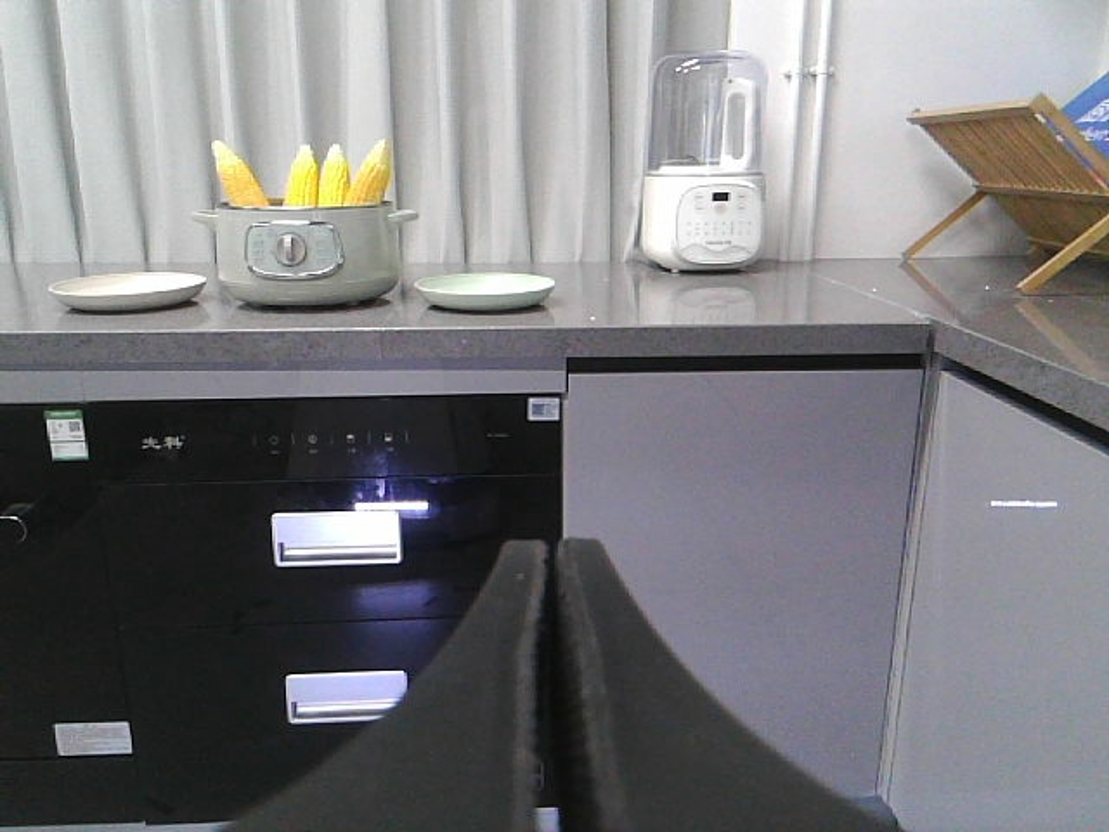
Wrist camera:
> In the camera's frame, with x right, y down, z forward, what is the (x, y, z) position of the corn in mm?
(-432, -284, 1183)
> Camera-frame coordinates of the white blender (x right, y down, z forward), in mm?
(246, -346, 1440)
